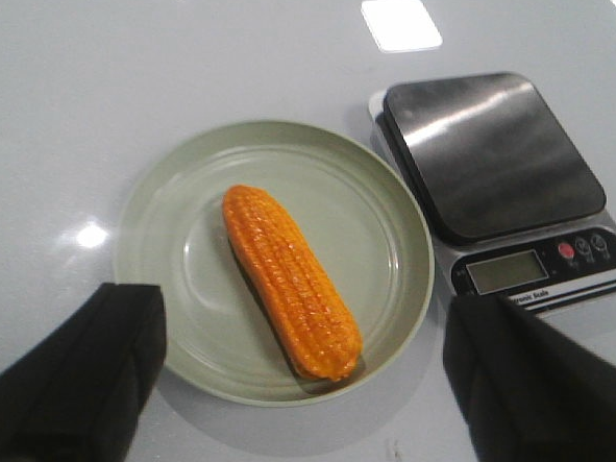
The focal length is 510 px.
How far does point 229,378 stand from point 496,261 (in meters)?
0.189

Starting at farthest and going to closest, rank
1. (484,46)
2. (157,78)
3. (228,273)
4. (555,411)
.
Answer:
(484,46)
(157,78)
(228,273)
(555,411)

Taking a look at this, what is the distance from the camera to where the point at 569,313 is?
36.5cm

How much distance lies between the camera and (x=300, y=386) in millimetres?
292

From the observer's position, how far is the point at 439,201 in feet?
1.126

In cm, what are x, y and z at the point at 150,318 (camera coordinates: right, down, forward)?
(-3.0, 1.6, 9.8)

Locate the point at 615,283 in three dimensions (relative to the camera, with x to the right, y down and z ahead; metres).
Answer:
(0.210, 0.035, 0.354)

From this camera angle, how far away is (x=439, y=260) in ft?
1.112

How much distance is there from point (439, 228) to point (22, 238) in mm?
268

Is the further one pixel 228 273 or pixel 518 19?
pixel 518 19

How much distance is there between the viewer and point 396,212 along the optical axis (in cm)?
35.8

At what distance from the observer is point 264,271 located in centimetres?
29.5

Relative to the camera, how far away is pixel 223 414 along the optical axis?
0.973ft

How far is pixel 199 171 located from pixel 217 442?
0.171 meters

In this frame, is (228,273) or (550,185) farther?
(550,185)

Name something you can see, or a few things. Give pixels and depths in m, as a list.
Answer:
- scale (503, 172): 0.366 m
- corn (289, 280): 0.291 m
- plate (384, 228): 0.359 m

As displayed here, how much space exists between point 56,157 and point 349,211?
0.208 meters

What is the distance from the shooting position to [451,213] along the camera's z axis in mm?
341
